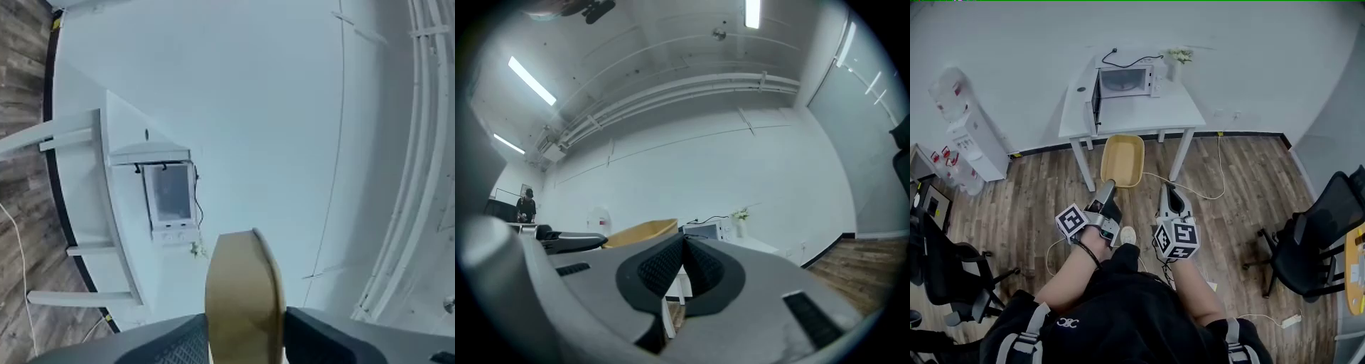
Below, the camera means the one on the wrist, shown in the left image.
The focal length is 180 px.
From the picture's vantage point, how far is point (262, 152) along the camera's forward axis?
4.400ft

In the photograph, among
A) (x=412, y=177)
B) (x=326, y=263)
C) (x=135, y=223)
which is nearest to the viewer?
(x=135, y=223)

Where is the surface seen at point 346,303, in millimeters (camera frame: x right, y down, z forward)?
(1907, 1881, 2016)

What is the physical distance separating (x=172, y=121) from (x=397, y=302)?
3227 millimetres

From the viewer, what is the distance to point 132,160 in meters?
0.537

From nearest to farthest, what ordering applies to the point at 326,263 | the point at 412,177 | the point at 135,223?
the point at 135,223 < the point at 412,177 < the point at 326,263

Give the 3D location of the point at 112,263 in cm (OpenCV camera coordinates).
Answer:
(-95.6, 61.3, 123.7)

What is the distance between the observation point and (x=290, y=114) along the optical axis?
1329 mm

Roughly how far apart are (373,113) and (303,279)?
198.1 cm

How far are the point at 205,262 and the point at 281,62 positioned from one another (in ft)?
5.533

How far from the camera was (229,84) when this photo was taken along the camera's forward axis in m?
1.214

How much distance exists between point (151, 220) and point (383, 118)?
236.6cm

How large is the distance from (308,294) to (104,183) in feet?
7.521

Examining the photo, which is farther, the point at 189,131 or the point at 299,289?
the point at 299,289

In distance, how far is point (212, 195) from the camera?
1.322 meters

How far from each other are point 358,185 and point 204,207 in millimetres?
1565

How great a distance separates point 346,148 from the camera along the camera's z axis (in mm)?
1487

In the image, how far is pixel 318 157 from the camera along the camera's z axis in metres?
1.439

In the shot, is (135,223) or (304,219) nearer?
(135,223)

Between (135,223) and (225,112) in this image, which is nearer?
(135,223)

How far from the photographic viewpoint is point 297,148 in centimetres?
139.1

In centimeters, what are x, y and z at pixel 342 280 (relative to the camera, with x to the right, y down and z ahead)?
(156.1, 130.0, 185.7)

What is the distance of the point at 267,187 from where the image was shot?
1396 mm
